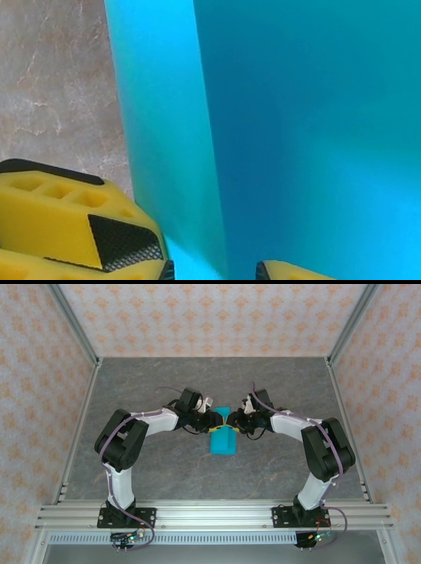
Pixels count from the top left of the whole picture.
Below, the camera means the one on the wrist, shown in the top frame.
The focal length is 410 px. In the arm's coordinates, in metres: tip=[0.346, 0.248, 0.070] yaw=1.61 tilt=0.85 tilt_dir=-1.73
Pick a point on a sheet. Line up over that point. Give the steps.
Sheet: at (325, 106)
Where the gripper would land: (334, 207)
Offset right in the picture ≈ -0.006 m
Offset up in the picture ≈ 0.031 m
Picture right, in the arm's axes = (cos(yaw), sin(yaw)) = (cos(1.61), sin(1.61)) = (-0.039, 0.999)
Picture up, in the arm's axes = (-sin(yaw), cos(yaw)) = (-0.999, -0.039)
Move = offset right · picture right + offset up · picture up = -0.006 · (-0.039, 0.999) + 0.031 · (-0.999, -0.039) = (-0.031, -0.007) m
Target = tip + move = (0.346, 0.248) + (-0.031, -0.007) = (0.315, 0.241) m
Distance to move = √((-0.031)² + (-0.007)²) = 0.032 m
Lined up before the move (within 0.02 m)? 0.032 ≥ 0.02, so no
